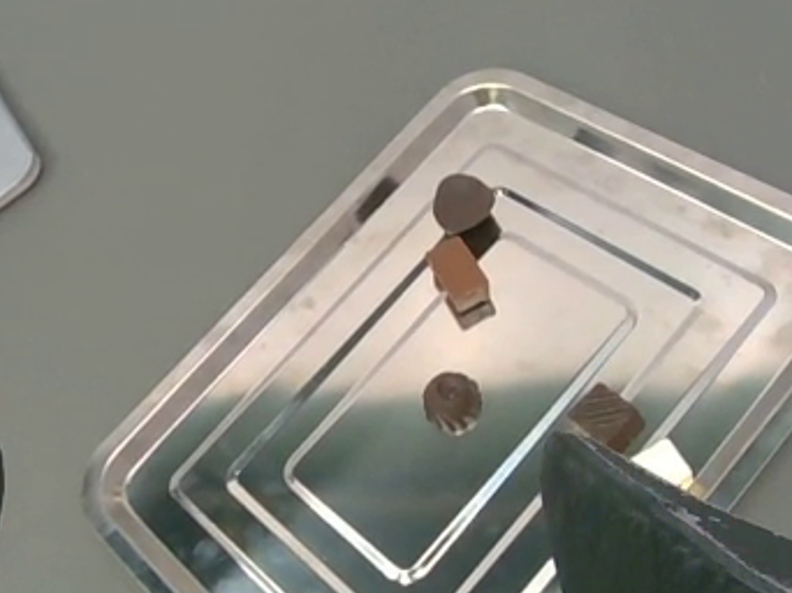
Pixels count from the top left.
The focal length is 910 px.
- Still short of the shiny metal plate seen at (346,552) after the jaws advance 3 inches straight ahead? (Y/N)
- Y
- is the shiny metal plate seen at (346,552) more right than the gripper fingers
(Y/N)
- Y
